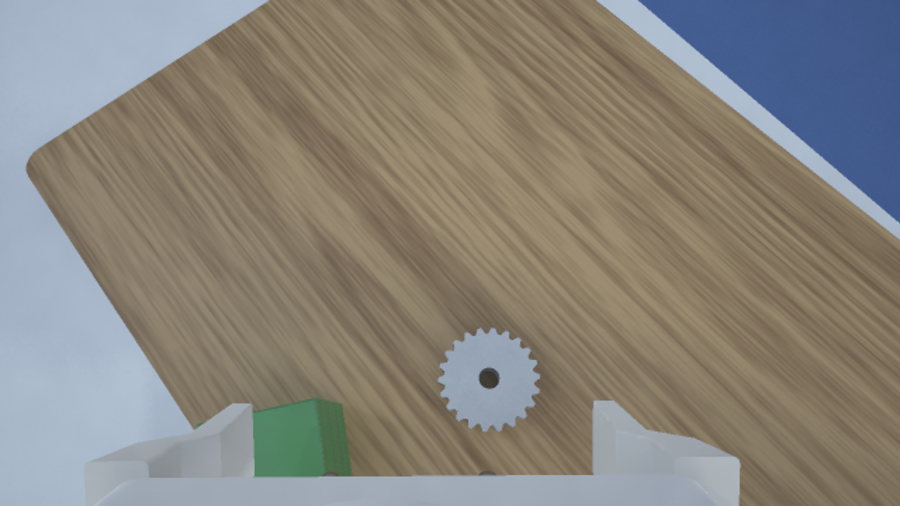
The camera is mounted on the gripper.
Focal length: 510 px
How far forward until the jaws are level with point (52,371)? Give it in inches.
Looking down the gripper's axis, the fingertips are behind point (52,371) by 3.1 inches.
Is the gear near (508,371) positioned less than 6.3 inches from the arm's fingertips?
yes
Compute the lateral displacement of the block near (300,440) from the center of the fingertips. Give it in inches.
To be in line with the block near (300,440), the fingertips should slide 1.8 inches to the left.
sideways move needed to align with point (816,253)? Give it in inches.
To be in line with point (816,253), the fingertips should slide 7.3 inches to the right.
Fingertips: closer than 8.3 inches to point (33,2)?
no
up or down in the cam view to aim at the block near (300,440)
To point right at the block near (300,440), the image-frame shift for the gripper is down.
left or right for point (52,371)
Horizontally, point (52,371) is offset from the gripper to the left.
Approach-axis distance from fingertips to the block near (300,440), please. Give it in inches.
The block near (300,440) lies ahead of the gripper tips, along the gripper axis, by 0.9 inches.
